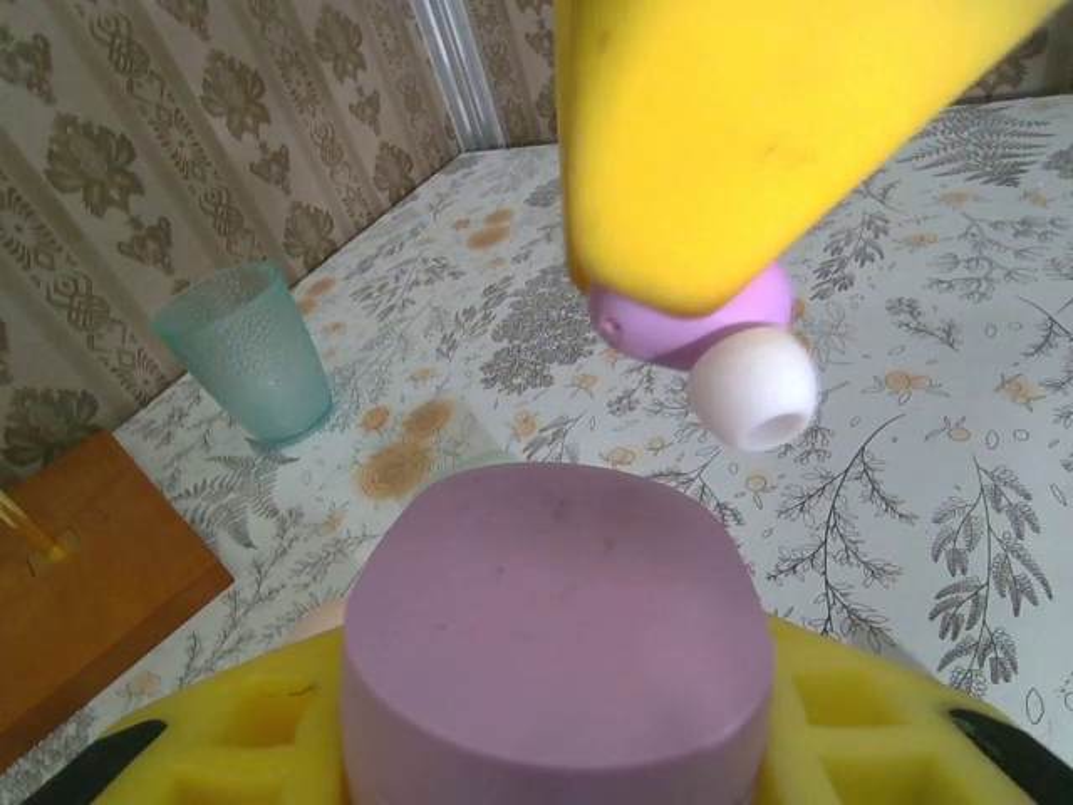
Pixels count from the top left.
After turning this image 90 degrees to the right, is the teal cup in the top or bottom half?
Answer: Top.
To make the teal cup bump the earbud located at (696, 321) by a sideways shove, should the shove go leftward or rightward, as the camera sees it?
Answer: Rightward.
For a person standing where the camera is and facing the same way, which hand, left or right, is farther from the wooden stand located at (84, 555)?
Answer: Right.
